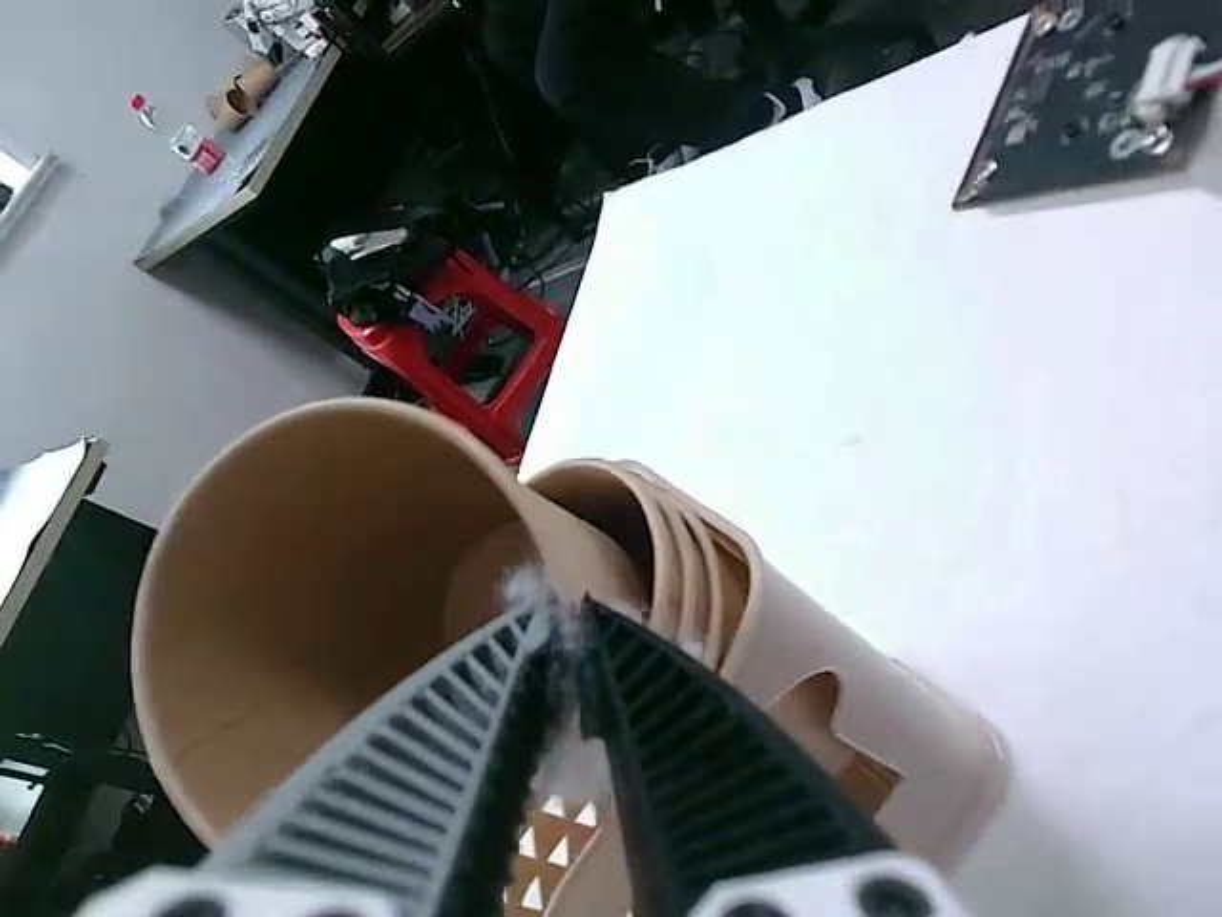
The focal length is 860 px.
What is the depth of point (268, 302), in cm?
220.2
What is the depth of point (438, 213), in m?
1.71
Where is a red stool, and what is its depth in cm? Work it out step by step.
Location: (396, 344)
Edge pixels: (423, 396), (505, 283)
Size in pixels = sqrt((505 - 423)^2 + (396 - 283)^2) = 140 px
Actual size ≈ 29.6 cm
Distance = focal length * actual size / size in pixels = 860 * 29.6 / 140 = 181.8 cm
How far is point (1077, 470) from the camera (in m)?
0.31
